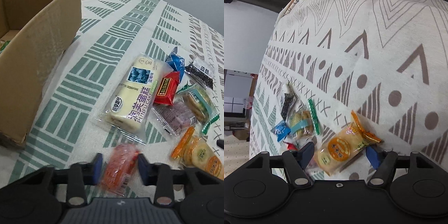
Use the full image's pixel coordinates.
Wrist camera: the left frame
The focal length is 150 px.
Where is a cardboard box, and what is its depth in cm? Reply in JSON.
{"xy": [27, 71], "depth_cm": 10.1}
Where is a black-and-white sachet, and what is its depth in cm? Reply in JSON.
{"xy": [200, 72], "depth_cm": 23.8}
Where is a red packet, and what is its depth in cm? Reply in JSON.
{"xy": [166, 88], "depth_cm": 19.5}
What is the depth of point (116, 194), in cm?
14.3
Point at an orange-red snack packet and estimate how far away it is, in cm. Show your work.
Position in the image: (120, 168)
Opposite edges: (107, 162), (133, 173)
Apparent size = √((133 - 107)² + (173 - 162)²) = 28 px
Physical size ≈ 2.8 cm
Depth = focal length × physical size / apparent size = 150 × 2.8 / 28 = 15.0 cm
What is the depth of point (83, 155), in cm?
15.2
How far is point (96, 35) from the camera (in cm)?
23.3
